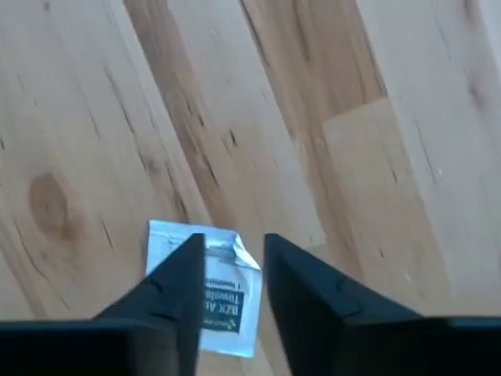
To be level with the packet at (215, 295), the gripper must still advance 26 mm.
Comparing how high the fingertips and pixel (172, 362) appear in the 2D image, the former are higher.
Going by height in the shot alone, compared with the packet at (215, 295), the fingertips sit higher.
